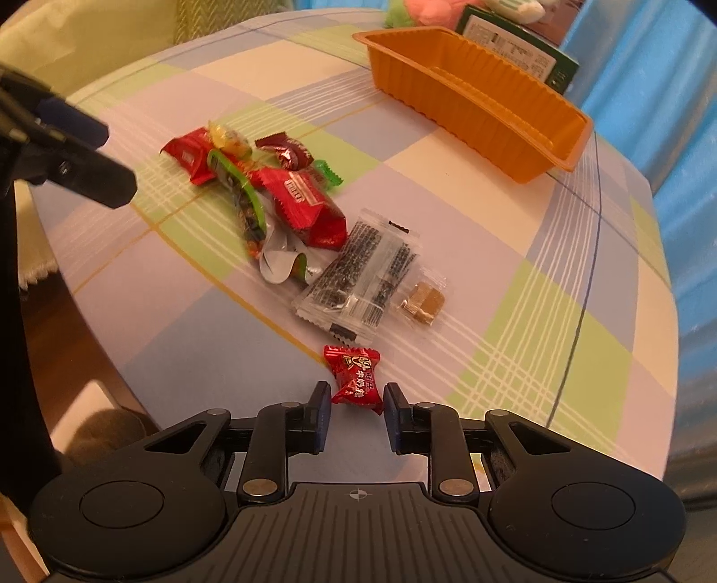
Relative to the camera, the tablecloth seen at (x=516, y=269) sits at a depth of 24.7 centimetres.
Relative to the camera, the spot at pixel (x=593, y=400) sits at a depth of 20.6 centimetres.
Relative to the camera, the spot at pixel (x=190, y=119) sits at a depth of 25.6 centimetres.
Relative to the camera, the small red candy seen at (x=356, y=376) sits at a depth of 15.4 centimetres.
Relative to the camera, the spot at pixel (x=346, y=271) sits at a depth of 18.5 centimetres.
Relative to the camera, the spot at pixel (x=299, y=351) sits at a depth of 18.1 centimetres.
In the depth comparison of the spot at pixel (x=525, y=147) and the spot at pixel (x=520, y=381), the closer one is the spot at pixel (x=520, y=381).
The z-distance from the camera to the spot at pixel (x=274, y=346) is 17.9 centimetres.
